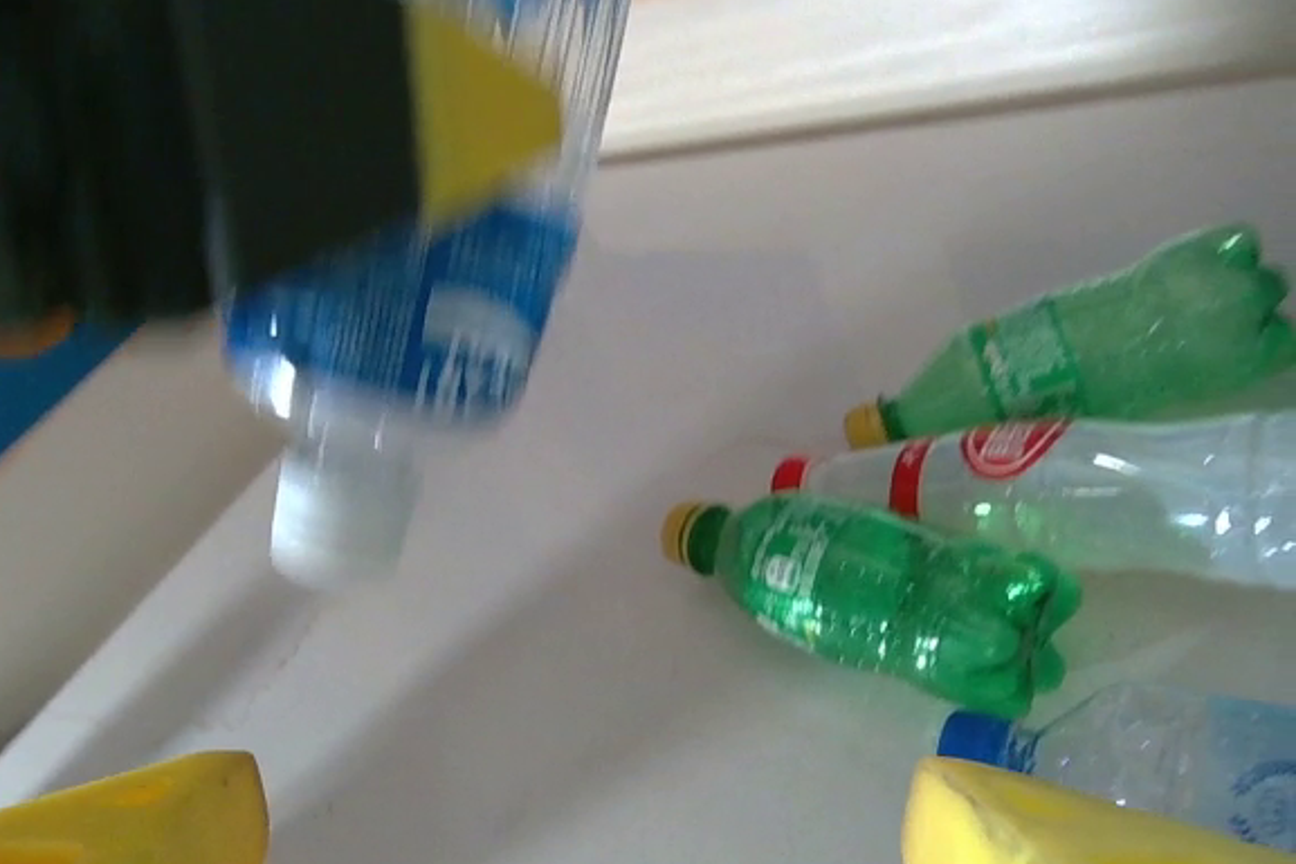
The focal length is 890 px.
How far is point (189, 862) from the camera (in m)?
0.079
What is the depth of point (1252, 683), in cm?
27.2
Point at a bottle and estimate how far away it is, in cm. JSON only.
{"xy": [863, 586], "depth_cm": 30.0}
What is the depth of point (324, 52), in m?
0.129
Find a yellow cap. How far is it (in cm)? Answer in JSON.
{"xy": [863, 423], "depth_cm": 38.7}
